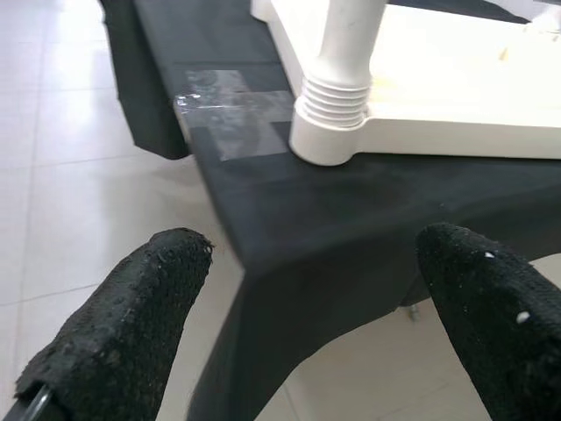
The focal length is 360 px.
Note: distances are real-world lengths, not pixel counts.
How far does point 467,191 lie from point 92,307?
27.6 cm

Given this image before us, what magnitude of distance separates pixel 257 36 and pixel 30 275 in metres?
0.903

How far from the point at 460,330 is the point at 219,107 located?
26.6 centimetres

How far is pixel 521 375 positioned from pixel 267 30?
449 mm

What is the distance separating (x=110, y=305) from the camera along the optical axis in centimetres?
6.2

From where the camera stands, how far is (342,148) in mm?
258

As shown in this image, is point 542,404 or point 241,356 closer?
point 542,404

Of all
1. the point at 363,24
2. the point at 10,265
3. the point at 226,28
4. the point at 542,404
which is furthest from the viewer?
the point at 10,265

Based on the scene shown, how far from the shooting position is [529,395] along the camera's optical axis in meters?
0.060

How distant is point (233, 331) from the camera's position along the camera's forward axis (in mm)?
233

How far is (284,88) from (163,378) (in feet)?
1.011

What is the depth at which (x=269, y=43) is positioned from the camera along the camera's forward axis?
404 millimetres

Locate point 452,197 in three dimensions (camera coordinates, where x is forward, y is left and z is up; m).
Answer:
(0.266, -0.126, 0.010)

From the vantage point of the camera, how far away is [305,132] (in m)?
0.255

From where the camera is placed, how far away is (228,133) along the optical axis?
277 mm

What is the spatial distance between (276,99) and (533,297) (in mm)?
289

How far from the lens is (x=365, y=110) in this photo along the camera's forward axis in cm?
27.0

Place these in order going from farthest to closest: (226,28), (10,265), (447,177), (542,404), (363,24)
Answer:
1. (10,265)
2. (226,28)
3. (447,177)
4. (363,24)
5. (542,404)

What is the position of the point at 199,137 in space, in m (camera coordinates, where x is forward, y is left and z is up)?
(0.273, 0.064, 0.056)

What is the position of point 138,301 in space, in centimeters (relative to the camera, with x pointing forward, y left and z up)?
(6.5, 2.6, -1.7)

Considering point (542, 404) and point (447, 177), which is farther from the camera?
point (447, 177)

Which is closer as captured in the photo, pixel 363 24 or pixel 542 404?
pixel 542 404

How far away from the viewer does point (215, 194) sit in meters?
0.239
